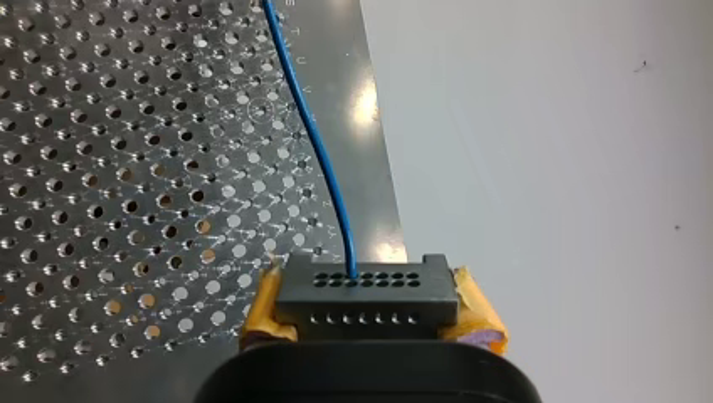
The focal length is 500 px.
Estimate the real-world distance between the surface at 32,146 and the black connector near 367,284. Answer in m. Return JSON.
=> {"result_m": 0.28}
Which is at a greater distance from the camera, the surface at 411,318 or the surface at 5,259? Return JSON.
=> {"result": "surface at 5,259"}
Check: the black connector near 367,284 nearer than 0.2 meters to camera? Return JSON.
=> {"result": true}
